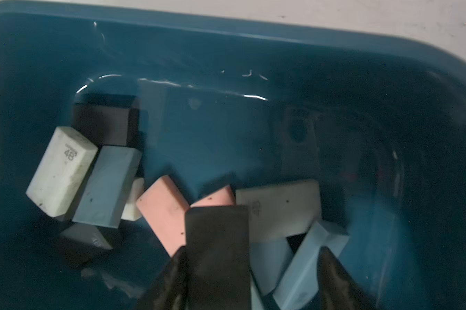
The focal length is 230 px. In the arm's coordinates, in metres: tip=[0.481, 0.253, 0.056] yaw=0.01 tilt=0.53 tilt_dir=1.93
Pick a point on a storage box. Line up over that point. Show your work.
Storage box: pixel (455, 174)
Where the gripper would land: (251, 260)
Offset right in the image ~ 0.077 m
Offset up in the image ~ 0.034 m
Image right, in the arm's axes = (cos(yaw), sin(yaw)) = (cos(0.01), sin(0.01)) = (1.000, 0.010)
Image up, in the arm's axes = (-sin(yaw), cos(yaw)) = (-0.010, 1.000)
Move = offset right * image right + offset up * image up = 0.077 * (1.000, 0.010) + 0.034 * (-0.010, 1.000) = (0.077, 0.035) m
Goal = tip + move = (0.481, 0.253) + (0.077, 0.035) = (0.558, 0.288) m
Length of the move = sqrt(0.077**2 + 0.035**2) = 0.085 m
Lined up before moving (within 0.02 m)? 0.085 >= 0.02, so no
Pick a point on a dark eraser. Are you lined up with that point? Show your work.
Dark eraser: pixel (217, 245)
Where the gripper would land: (251, 260)
Offset right in the image ~ -0.010 m
Offset up in the image ~ 0.011 m
Image right, in the arm's axes = (cos(yaw), sin(yaw)) = (cos(0.01), sin(0.01)) = (1.000, 0.010)
Image up, in the arm's axes = (-sin(yaw), cos(yaw)) = (-0.010, 1.000)
Move = offset right * image right + offset up * image up = -0.010 * (1.000, 0.010) + 0.011 * (-0.010, 1.000) = (-0.010, 0.011) m
Goal = tip + move = (0.481, 0.253) + (-0.010, 0.011) = (0.471, 0.264) m
Length of the move = sqrt((-0.010)**2 + 0.011**2) = 0.015 m
Lined up (within 0.02 m)? 0.015 < 0.02, so yes
